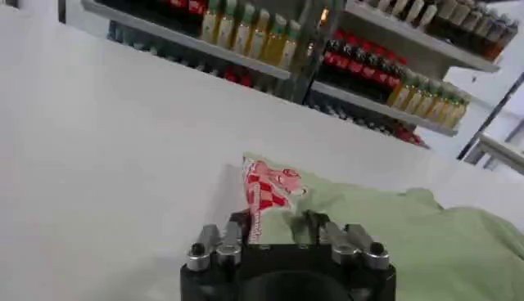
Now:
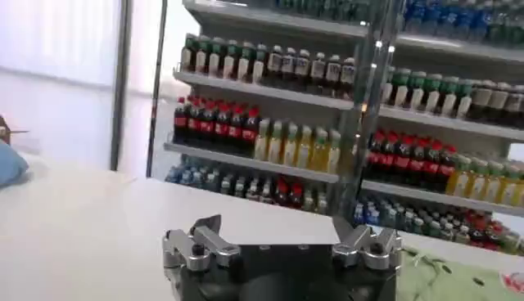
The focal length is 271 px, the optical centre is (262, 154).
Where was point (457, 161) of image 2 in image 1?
[404, 74]
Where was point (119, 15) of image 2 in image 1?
out of view
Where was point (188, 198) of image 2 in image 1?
[111, 53]
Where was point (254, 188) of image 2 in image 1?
hidden
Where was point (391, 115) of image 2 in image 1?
[356, 13]
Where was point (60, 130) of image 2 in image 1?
out of view
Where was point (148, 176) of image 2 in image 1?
[63, 40]
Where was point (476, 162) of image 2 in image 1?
[420, 78]
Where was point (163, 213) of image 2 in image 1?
[72, 61]
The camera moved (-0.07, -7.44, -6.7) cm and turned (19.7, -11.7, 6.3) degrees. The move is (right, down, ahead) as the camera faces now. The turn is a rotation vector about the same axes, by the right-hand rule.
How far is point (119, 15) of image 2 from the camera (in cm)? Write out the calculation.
Match in image 1: out of view, so can't triangulate
Depth ≈ 189.1 cm
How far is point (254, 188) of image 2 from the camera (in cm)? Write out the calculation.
Match in image 1: hidden, so can't triangulate
Depth ≈ 138.1 cm
